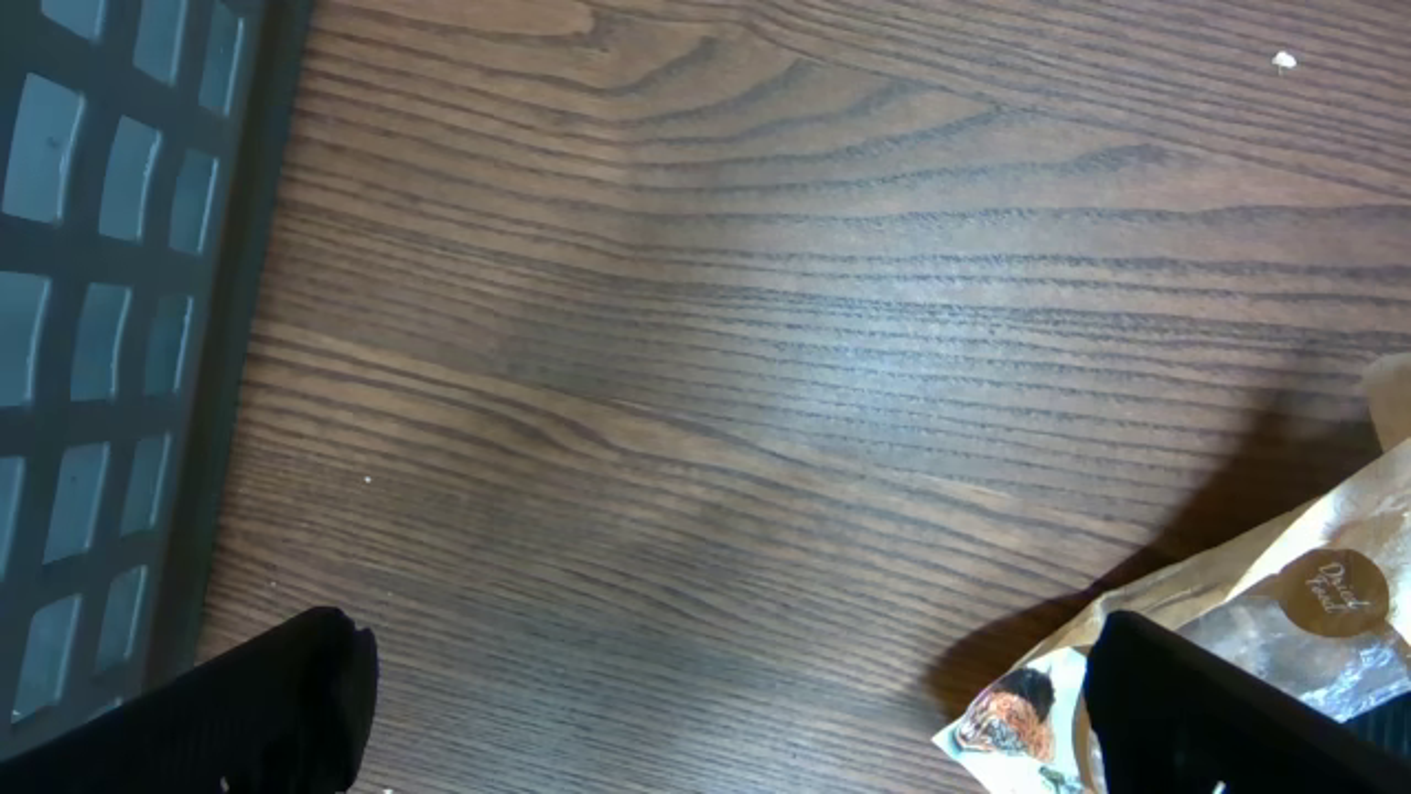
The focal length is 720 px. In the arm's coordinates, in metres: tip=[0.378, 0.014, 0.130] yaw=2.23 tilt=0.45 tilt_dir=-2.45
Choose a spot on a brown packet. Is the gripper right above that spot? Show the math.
Brown packet: pixel (1290, 598)
Where the gripper would land: (711, 499)
Offset right in the image ~ 0.166 m
Offset up in the image ~ -0.022 m
Image right, in the arm's axes = (cos(yaw), sin(yaw)) = (cos(2.23), sin(2.23)) = (-0.612, 0.790)
Image up, in the arm's axes = (-sin(yaw), cos(yaw)) = (-0.790, -0.612)
Move = offset right * image right + offset up * image up = 0.166 * (-0.612, 0.790) + (-0.022) * (-0.790, -0.612) = (-0.084, 0.145) m
Target = tip + move = (0.378, 0.014) + (-0.084, 0.145) = (0.294, 0.159) m
Distance to move = sqrt((-0.084)**2 + 0.145**2) = 0.168 m
Lined up (within 0.02 m)? 0.168 >= 0.02, so no
